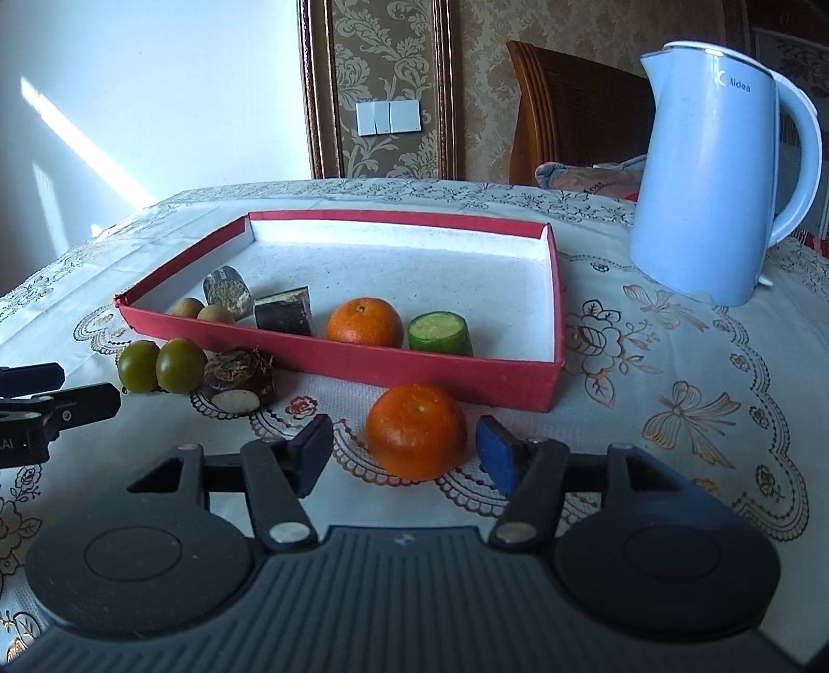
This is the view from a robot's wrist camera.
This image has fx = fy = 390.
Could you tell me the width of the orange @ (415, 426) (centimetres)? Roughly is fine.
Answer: Approx. 4 centimetres.
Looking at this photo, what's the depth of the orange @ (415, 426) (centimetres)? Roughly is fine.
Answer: Approx. 15 centimetres.
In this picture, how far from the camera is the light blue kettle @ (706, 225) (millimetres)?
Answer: Approx. 246 millimetres.
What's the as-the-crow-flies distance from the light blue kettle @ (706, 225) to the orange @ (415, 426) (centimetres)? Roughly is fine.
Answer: Approx. 30 centimetres.
